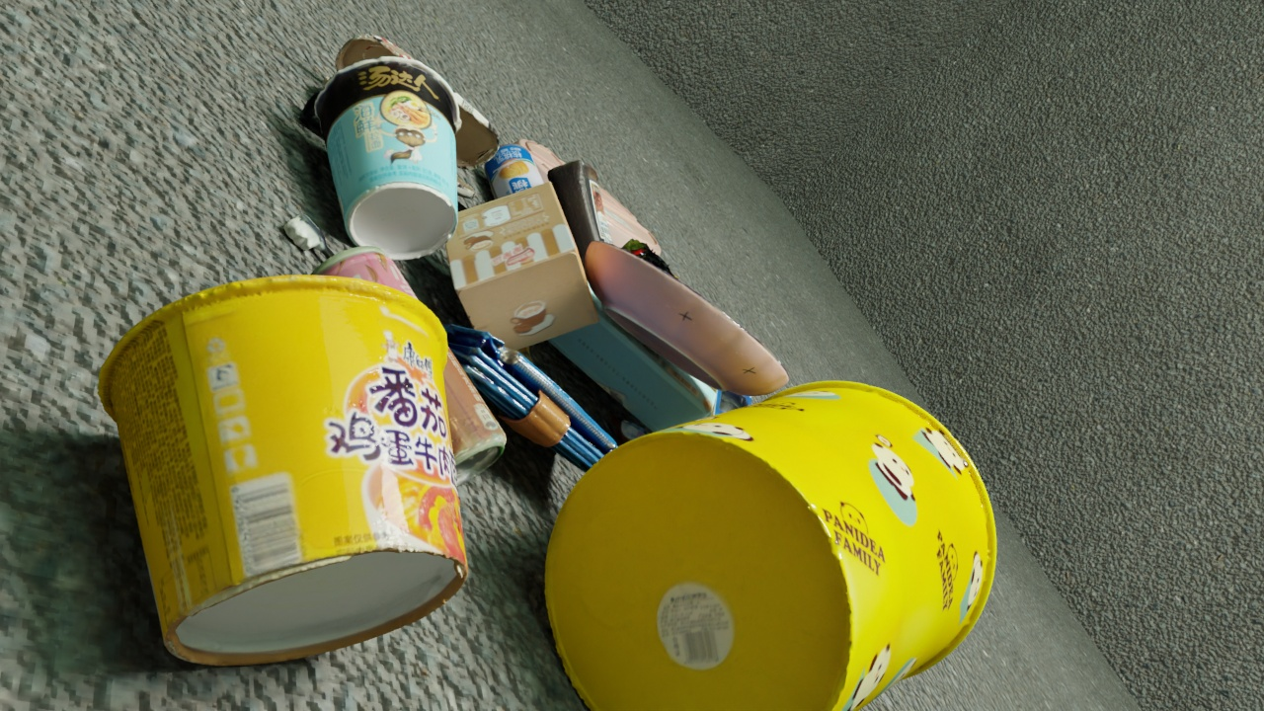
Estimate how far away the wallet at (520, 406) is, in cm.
61.7
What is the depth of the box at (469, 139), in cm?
79.8
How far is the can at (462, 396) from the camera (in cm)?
53.6
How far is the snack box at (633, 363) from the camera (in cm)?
81.2
